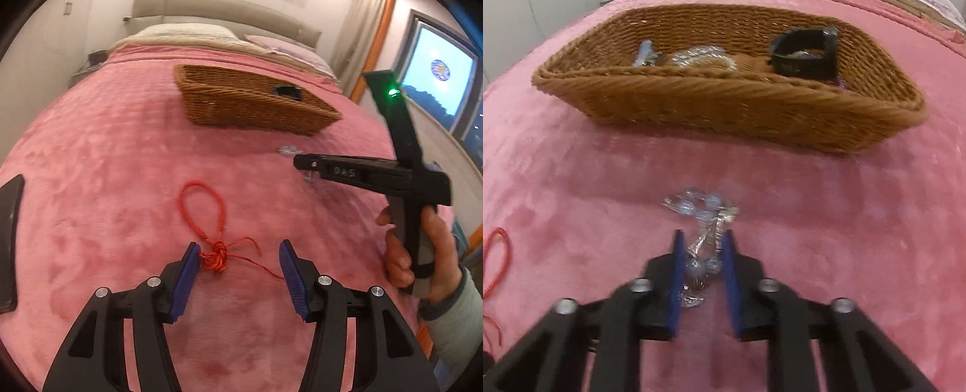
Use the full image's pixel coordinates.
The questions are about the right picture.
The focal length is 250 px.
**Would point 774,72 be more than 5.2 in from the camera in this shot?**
Yes

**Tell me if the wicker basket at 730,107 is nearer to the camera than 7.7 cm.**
No

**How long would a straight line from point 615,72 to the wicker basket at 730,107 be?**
7.2 cm

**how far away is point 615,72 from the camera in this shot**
12.0 cm

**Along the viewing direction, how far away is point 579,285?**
11.4 cm

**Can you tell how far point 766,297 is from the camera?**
7.6 cm

